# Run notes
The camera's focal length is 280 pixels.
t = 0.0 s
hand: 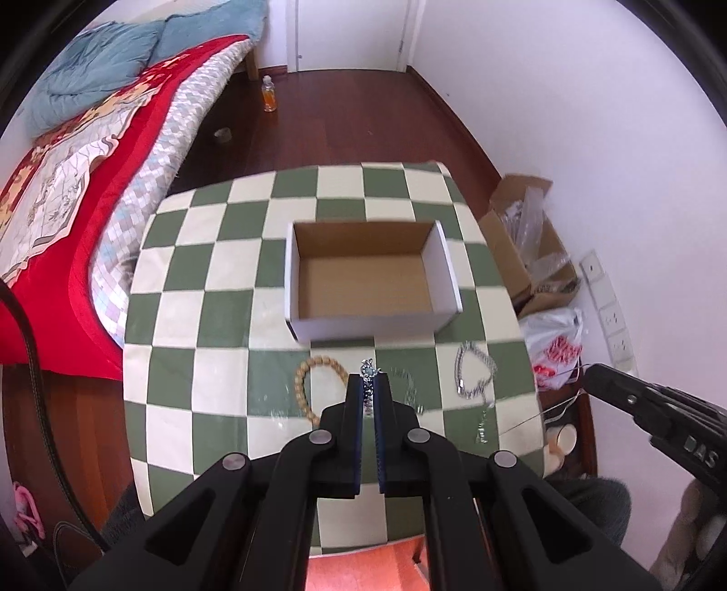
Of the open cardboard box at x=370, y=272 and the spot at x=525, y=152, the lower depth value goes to the open cardboard box at x=370, y=272.
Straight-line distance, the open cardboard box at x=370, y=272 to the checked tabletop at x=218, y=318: 8 in.
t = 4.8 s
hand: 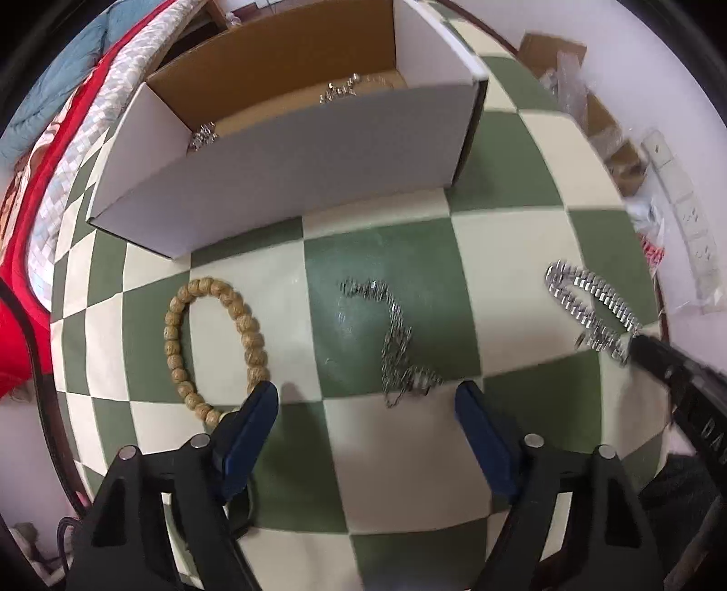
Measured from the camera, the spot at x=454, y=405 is 5 in away.
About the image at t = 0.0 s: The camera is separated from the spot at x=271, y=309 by 13 in.
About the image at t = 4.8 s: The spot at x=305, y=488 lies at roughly 5 in from the camera.
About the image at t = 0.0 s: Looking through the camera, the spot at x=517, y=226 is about 34 in away.
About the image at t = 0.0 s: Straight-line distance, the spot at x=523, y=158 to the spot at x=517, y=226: 13 in.
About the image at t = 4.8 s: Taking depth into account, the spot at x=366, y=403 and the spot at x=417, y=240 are 3 in apart.
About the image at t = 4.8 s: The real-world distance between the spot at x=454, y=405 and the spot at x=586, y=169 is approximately 7 in.
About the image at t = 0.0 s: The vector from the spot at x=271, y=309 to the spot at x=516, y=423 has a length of 14 in.
